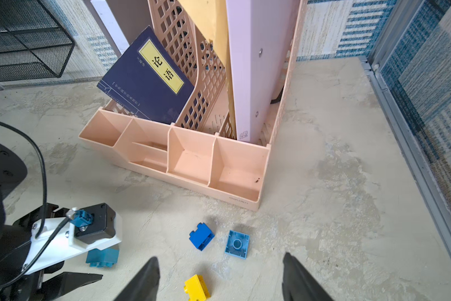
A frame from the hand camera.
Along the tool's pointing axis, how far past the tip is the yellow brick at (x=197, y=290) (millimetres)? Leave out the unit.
92
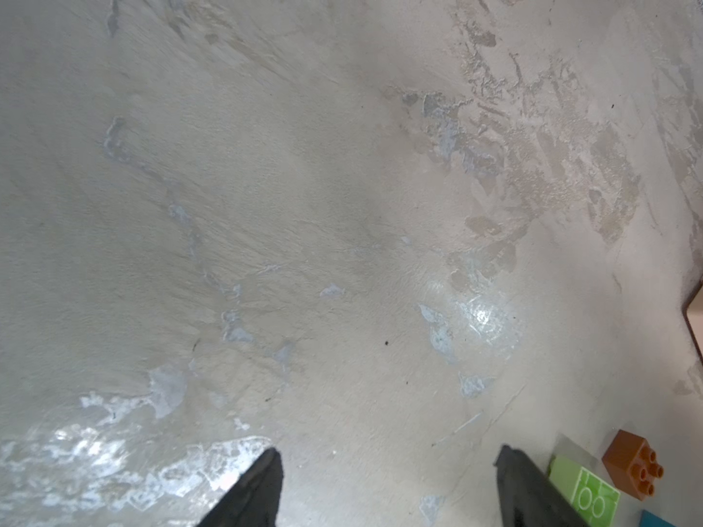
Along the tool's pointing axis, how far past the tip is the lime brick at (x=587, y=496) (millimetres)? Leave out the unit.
68
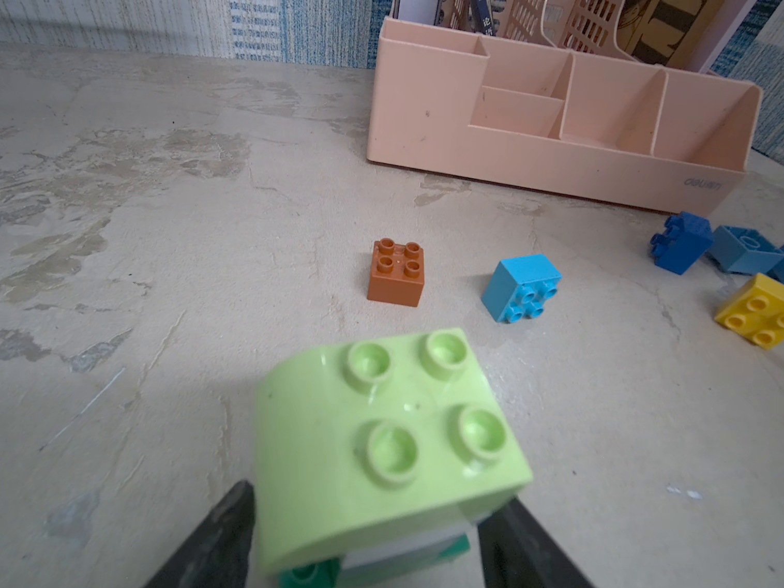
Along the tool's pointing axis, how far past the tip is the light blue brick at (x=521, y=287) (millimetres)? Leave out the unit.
107
